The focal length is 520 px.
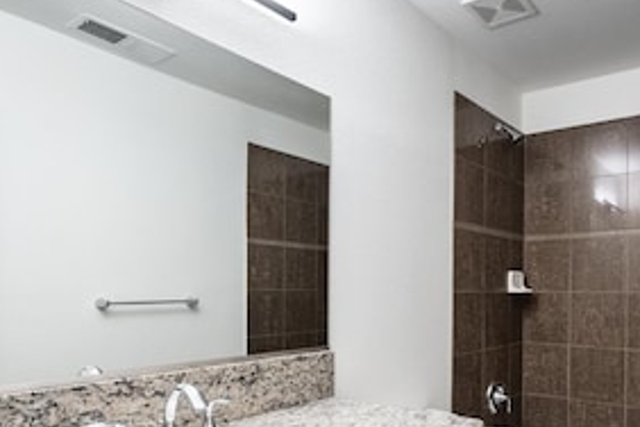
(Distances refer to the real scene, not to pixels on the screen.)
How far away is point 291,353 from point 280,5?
0.99 metres

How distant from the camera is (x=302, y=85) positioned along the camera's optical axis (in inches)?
66.7

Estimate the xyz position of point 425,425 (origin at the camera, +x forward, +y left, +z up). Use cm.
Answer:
(125, -28, -55)

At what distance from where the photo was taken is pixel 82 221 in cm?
126

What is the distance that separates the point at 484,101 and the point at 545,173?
544mm

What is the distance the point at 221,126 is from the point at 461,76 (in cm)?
132

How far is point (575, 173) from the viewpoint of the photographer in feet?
8.43

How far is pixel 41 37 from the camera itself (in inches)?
49.8

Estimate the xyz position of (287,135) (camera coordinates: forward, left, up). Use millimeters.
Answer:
(1660, 72, 220)

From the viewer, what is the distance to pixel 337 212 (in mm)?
1732

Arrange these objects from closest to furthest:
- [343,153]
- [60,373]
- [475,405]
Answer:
[60,373]
[343,153]
[475,405]

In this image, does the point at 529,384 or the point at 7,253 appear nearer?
the point at 7,253

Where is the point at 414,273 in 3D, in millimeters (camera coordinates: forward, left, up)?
(1991, -386, -243)

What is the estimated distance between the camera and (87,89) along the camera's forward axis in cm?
132

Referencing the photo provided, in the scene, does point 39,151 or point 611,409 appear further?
point 611,409

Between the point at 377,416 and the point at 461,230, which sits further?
the point at 461,230

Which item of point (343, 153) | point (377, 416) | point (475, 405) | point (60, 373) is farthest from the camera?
point (475, 405)

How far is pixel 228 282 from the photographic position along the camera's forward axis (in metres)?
1.50

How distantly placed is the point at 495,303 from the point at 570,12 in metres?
1.33

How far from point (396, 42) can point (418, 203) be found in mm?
607

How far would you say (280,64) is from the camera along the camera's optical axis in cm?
165

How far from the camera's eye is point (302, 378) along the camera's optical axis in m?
1.54

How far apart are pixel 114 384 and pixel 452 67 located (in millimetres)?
1864
